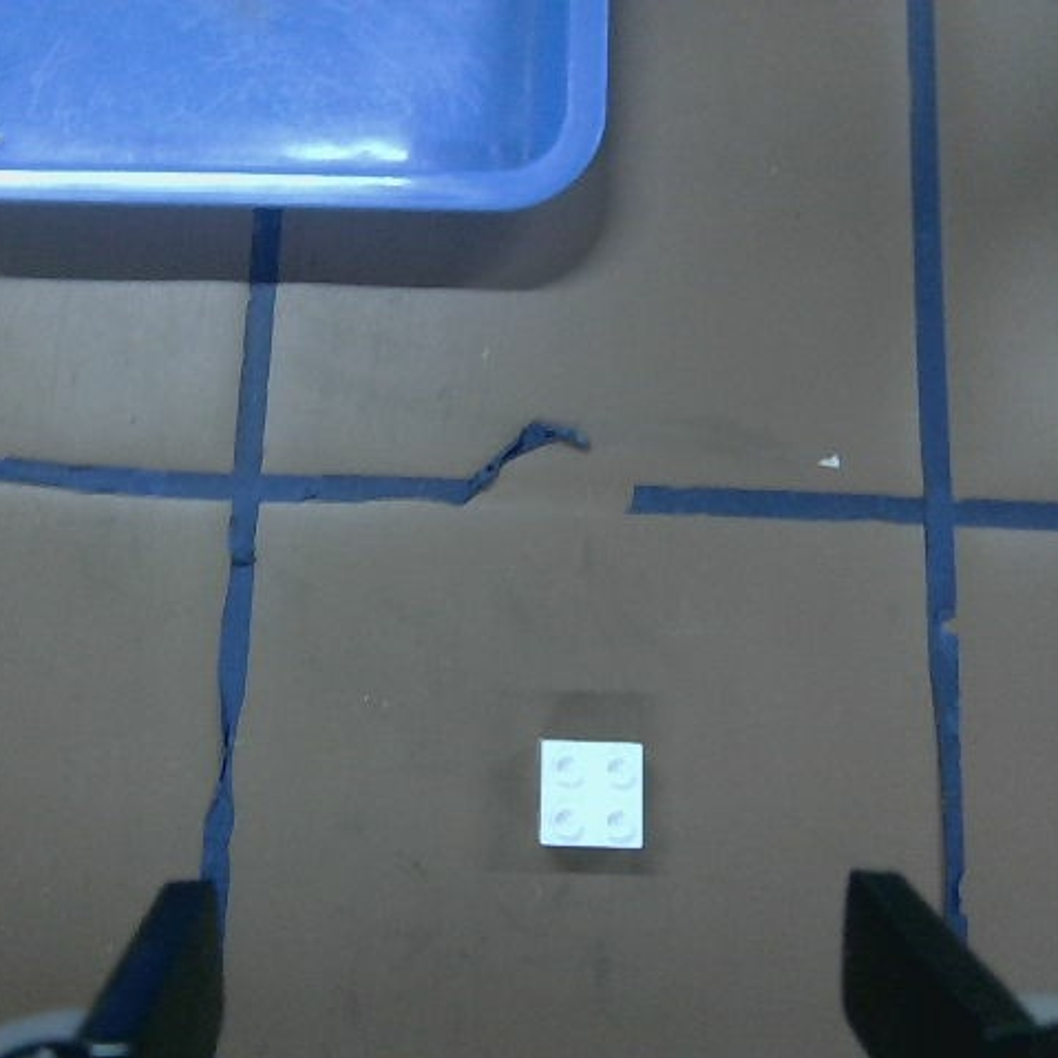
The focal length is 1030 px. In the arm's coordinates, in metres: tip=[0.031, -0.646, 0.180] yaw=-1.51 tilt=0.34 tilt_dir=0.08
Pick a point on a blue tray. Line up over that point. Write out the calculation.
Blue tray: pixel (414, 104)
Going straight down, the gripper lands at: (495, 829)
Gap right in the image ≈ -0.022 m
Gap up in the image ≈ 0.260 m
Image right, in the arm's axes = (cos(yaw), sin(yaw)) = (cos(-1.51), sin(-1.51)) = (0.061, -0.998)
Image up, in the arm's axes = (-sin(yaw), cos(yaw)) = (0.998, 0.061)
Move = gap right * image right + gap up * image up = -0.022 * (0.061, -0.998) + 0.260 * (0.998, 0.061) = (0.258, 0.038) m
New position = tip + move = (0.031, -0.646) + (0.258, 0.038) = (0.289, -0.608) m
Distance to move = sqrt(0.258^2 + 0.038^2) = 0.261 m
Lined up to begin with (within 0.02 m)? 0.261 >= 0.02, so no
